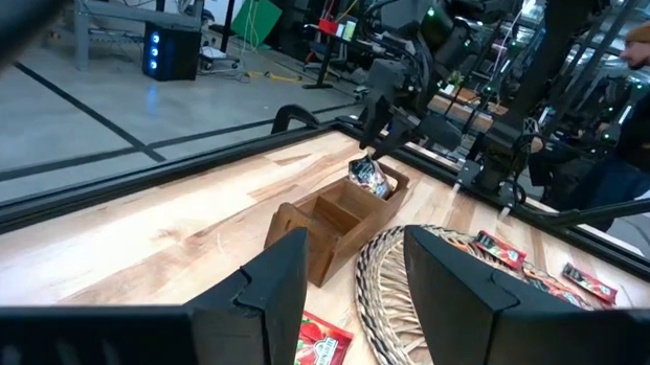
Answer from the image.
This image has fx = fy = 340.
is the spot at x=245, y=26 nearer to camera compared to the spot at x=47, y=76
True or false?
false
Please compute the straight-line distance between the spot at x=47, y=76 and the spot at x=93, y=89. [meters] Use a full sentence.
The vector from the spot at x=47, y=76 to the spot at x=93, y=89 has a length of 0.3 m.
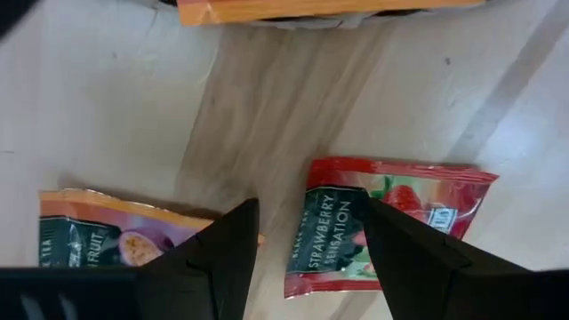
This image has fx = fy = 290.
is the spot at x=460, y=158 nearer to camera compared to the spot at x=233, y=230
True or false?
false
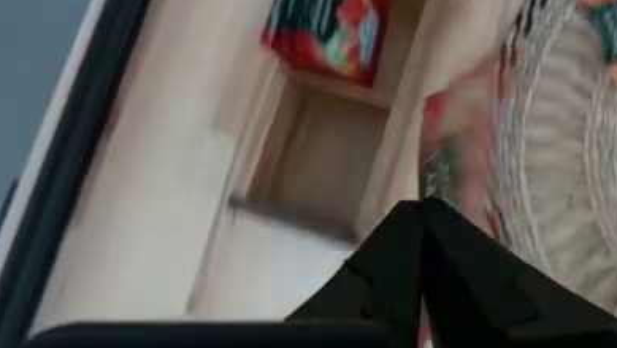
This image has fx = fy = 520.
is the spot at x=19, y=46 nearer to camera compared to the spot at x=616, y=129
True or false?
false
